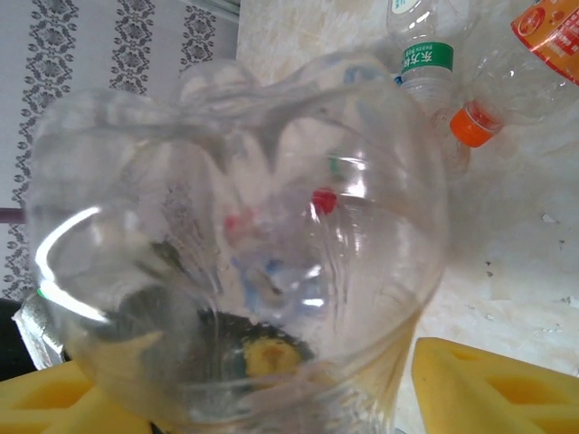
The surface at (x=578, y=196) sits 22 centimeters from the camera.
Of the surface at (x=405, y=45) and the surface at (x=374, y=47), the shallower in depth is the surface at (x=405, y=45).
Relative to the camera, the surface at (x=6, y=233) sits at a depth of 62 centimeters.
Depth-wise, of the surface at (x=510, y=208) and the surface at (x=549, y=35), the nearer is the surface at (x=549, y=35).
